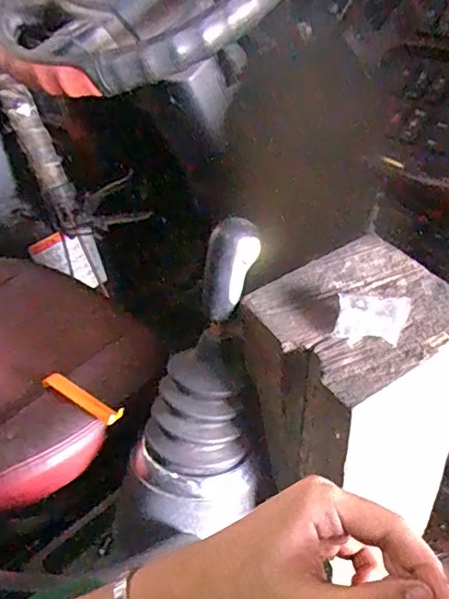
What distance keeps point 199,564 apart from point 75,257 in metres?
1.14

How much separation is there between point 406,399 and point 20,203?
99.9 cm

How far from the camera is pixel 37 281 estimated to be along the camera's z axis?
3.372 feet

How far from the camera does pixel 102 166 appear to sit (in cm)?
118.9

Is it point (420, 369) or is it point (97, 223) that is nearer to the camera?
point (420, 369)

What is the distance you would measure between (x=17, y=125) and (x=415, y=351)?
966 millimetres

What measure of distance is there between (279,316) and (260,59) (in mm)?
532

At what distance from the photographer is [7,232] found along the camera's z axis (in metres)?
1.25

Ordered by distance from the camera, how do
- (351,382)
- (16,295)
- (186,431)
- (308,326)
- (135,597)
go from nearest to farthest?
(135,597)
(351,382)
(308,326)
(186,431)
(16,295)

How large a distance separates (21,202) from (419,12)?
855 mm

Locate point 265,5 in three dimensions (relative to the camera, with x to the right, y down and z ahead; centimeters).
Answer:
(5.6, -35.2, 75.0)

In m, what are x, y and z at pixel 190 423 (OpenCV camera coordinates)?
(-0.039, 0.145, 0.628)

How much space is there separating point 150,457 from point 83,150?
2.343ft

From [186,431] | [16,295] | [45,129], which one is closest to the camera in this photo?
[186,431]

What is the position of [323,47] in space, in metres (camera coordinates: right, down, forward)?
(0.164, -0.394, 0.953)

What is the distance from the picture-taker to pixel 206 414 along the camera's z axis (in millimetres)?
622

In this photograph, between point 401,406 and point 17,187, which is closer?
point 401,406

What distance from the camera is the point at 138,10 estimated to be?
2.828 ft

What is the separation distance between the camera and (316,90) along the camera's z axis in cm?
101.2

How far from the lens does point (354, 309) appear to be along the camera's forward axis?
553 mm

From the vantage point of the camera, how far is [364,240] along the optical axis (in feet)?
2.15

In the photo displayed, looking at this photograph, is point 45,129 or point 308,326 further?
point 45,129

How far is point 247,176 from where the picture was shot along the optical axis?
1194 millimetres
